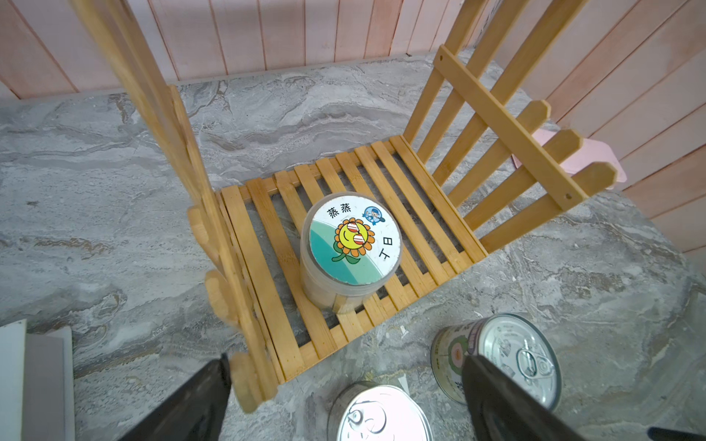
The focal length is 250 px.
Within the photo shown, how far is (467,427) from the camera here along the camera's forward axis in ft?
0.815

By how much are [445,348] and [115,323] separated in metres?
0.321

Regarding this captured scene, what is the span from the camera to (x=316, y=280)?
20.0 cm

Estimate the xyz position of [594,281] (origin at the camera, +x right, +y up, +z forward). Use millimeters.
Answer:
(358, -76, 357)

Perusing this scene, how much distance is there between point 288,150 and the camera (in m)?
0.360

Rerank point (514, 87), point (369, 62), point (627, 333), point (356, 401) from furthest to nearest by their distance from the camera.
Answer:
point (369, 62)
point (627, 333)
point (514, 87)
point (356, 401)

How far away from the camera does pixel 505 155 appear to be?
236 millimetres

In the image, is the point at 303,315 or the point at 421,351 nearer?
the point at 303,315

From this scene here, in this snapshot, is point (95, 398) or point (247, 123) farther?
point (247, 123)

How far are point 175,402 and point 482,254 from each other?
316mm

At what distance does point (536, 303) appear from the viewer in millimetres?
325

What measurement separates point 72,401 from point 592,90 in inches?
33.91

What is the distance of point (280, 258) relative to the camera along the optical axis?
0.899 ft

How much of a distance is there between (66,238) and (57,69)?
246 mm

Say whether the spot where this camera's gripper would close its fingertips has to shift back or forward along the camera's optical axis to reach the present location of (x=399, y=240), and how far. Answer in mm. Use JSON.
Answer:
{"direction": "forward", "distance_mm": 109}

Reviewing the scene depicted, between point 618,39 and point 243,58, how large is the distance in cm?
66.4

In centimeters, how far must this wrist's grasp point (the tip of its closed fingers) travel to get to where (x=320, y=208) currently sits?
12.6

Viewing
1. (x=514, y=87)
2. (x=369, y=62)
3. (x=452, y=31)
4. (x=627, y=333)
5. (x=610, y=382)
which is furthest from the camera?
(x=369, y=62)

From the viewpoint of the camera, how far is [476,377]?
8.7 centimetres

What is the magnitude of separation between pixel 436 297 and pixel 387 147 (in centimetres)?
20.7

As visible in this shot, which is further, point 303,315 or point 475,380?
point 303,315

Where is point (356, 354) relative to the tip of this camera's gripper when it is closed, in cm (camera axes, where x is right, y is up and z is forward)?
(1.0, -7.6, 16.4)

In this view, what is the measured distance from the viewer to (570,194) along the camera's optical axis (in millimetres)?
198

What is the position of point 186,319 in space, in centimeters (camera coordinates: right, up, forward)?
(-15.9, -8.8, 24.6)

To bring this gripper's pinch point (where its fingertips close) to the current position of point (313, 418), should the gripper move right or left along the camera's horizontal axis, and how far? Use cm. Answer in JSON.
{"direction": "left", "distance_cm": 3.1}

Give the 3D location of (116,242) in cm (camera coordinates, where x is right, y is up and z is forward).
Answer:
(-24.8, -1.7, 26.5)

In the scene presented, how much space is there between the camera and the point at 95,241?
0.262m
